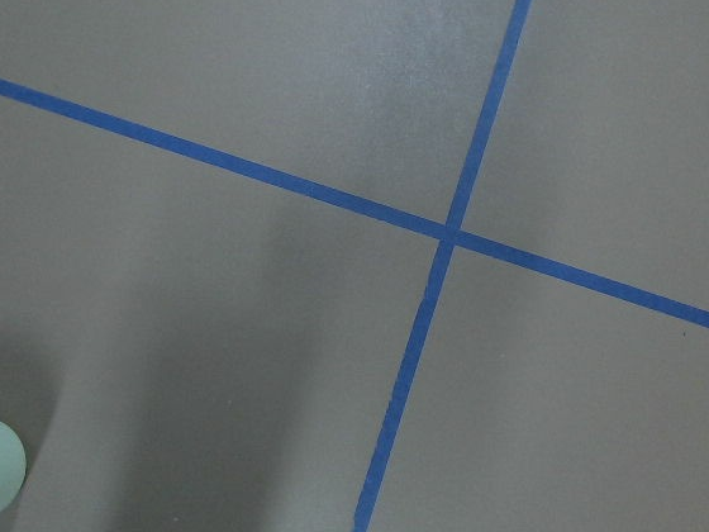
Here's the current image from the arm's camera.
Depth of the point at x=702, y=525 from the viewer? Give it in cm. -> 36.2 cm
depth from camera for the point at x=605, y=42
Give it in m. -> 0.392 m
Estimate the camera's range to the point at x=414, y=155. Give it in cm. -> 37.6 cm
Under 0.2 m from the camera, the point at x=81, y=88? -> No
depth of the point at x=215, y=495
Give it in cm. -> 34.6 cm
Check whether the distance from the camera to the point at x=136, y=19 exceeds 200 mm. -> Yes
